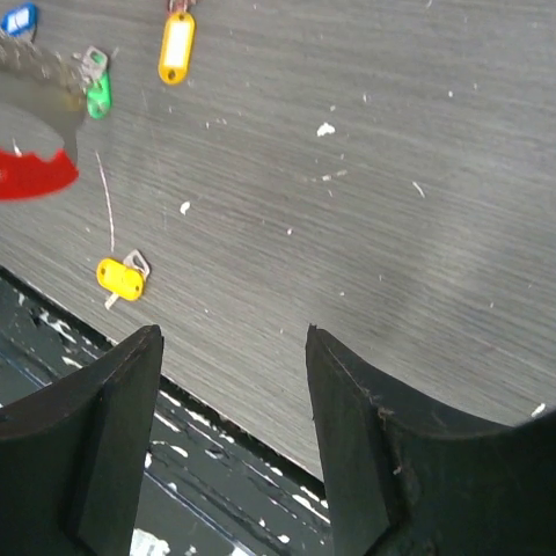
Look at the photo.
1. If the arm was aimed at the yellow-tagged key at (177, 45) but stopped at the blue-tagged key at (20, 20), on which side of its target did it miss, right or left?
left
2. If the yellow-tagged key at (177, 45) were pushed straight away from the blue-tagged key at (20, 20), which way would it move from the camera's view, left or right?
right
